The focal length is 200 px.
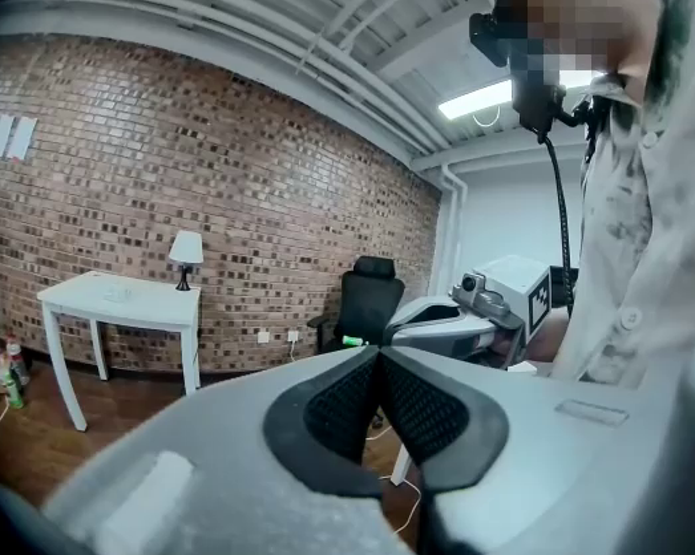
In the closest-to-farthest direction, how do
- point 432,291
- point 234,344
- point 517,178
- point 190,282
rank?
1. point 190,282
2. point 234,344
3. point 517,178
4. point 432,291

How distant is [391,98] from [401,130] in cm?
49.7

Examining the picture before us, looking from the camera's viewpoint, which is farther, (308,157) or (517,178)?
(517,178)

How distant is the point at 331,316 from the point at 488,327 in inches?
71.27

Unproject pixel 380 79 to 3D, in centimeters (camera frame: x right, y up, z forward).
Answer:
(21.9, 157.2, 112.6)

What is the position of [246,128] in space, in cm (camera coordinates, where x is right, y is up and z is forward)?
(-76.7, 104.7, 115.7)

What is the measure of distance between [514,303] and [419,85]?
2280mm

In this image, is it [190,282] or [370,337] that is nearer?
[190,282]

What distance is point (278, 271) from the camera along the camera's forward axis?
1547mm

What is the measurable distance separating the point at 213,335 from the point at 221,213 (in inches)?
34.01

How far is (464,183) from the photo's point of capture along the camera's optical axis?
203.1 cm

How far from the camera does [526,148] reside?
1.143 m

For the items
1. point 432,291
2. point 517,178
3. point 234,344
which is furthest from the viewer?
point 432,291

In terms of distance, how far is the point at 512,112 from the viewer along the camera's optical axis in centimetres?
126.2

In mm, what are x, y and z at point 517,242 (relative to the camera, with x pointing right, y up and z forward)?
(1835, 339, 1697)

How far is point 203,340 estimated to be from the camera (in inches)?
51.69

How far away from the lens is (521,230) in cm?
165.5

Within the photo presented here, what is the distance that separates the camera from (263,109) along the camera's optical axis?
1174mm

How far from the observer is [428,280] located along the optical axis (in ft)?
9.181

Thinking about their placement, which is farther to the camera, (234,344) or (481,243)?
(481,243)

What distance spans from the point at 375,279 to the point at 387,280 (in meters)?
0.096

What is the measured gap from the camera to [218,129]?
1058mm

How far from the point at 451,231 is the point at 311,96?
216.8cm
